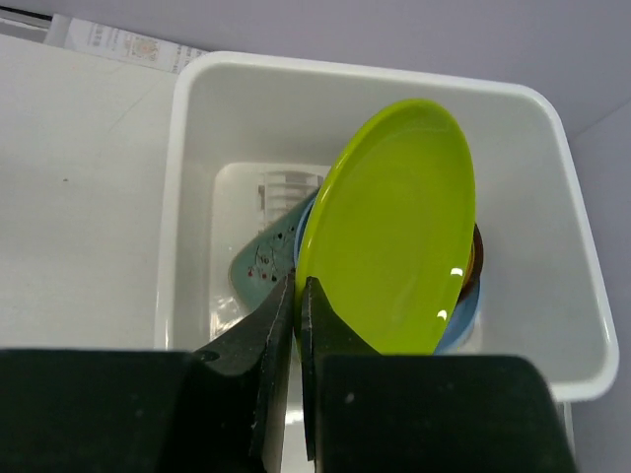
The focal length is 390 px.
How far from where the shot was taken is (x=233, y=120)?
0.37m

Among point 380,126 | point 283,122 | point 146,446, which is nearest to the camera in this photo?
point 146,446

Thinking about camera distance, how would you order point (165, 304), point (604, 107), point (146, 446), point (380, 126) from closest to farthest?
point (146, 446)
point (380, 126)
point (165, 304)
point (604, 107)

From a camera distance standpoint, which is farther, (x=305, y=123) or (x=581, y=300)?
(x=305, y=123)

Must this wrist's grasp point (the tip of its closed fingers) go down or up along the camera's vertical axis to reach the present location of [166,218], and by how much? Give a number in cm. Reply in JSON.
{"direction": "up", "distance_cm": 3.3}

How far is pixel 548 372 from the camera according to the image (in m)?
0.32

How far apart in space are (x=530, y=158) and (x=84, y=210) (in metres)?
0.47

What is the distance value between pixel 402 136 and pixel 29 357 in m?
0.17

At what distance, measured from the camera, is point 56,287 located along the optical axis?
388 millimetres

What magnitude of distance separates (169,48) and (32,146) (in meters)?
0.20

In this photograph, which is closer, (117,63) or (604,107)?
(117,63)

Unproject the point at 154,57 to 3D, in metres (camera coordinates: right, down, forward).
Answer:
(-0.206, -0.236, 0.488)

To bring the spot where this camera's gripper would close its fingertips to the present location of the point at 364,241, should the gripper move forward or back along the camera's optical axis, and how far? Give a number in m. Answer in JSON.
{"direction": "forward", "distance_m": 0.027}

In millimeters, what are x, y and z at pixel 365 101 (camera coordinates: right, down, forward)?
(46, -131, 359)

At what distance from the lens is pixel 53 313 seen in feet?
1.25

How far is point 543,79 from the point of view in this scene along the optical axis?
1.588 ft

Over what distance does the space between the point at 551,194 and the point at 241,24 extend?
1.293 feet

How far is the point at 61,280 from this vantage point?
15.39 inches

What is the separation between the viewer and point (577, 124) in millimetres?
551

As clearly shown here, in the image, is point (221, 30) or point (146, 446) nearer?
point (146, 446)

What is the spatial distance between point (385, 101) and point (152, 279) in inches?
11.74

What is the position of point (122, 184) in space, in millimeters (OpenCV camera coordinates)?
(-217, -65, 431)

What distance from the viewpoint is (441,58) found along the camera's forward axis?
47.4 cm

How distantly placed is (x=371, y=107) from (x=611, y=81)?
13.31 inches

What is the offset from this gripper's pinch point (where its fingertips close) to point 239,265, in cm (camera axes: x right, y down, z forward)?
(-6.8, 0.6, 22.3)

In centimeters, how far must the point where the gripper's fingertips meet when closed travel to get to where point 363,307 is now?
5.1

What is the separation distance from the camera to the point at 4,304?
1.229ft
